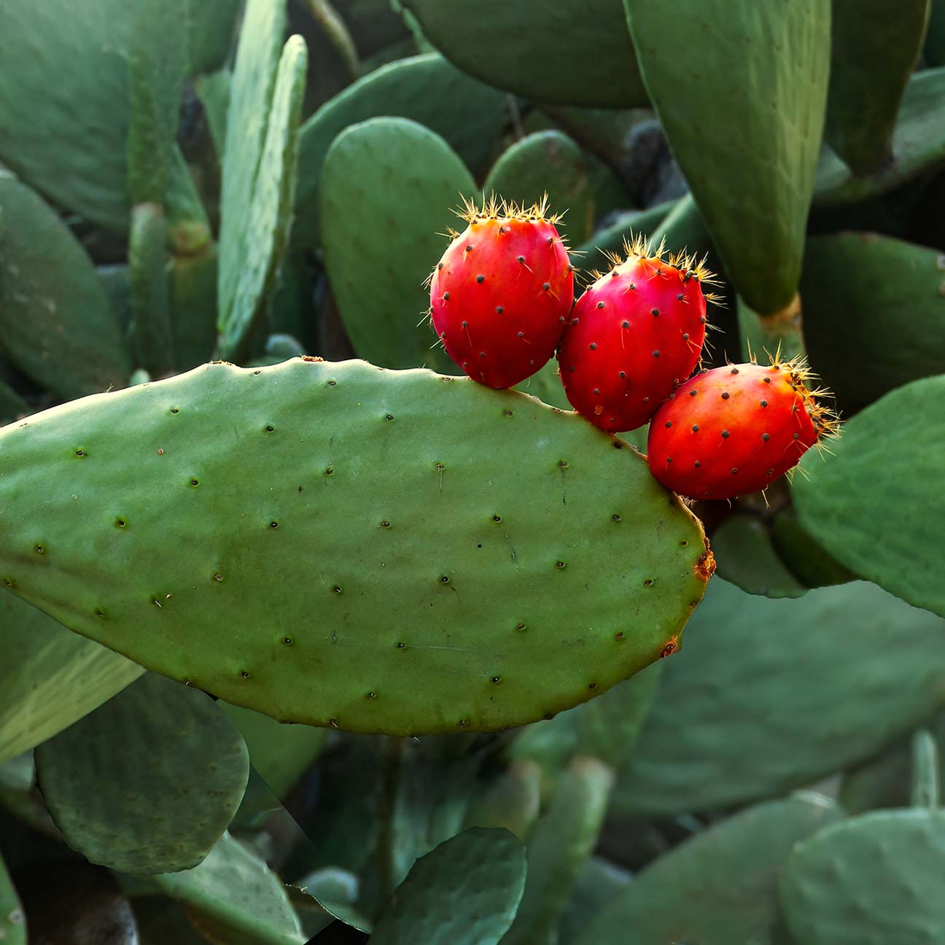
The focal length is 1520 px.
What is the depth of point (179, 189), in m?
1.04
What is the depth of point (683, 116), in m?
0.78
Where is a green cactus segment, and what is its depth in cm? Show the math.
Pixel: (389, 235)
Endpoints: (389, 118), (389, 366)
Size in the image = 366 − 118 = 248 px
Actual size ≈ 14.5 cm
Depth = focal length × actual size / size in the image = 1520 × 14.5 / 248 = 88.9 cm
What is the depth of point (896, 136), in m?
0.93
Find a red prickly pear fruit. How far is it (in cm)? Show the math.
Pixel: (633, 337)
Endpoints: (590, 420), (680, 253)
Size in the image = √((680 − 590)² + (420 − 253)²) = 190 px
Actual size ≈ 7.7 cm
Depth = focal length × actual size / size in the image = 1520 × 7.7 / 190 = 61.6 cm
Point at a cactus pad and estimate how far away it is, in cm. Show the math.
Pixel: (146, 779)
Endpoints: (51, 814), (242, 741)
Size in the image = √((242 − 51)² + (814 − 741)²) = 204 px
Actual size ≈ 10.0 cm
Depth = focal length × actual size / size in the image = 1520 × 10.0 / 204 = 74.5 cm
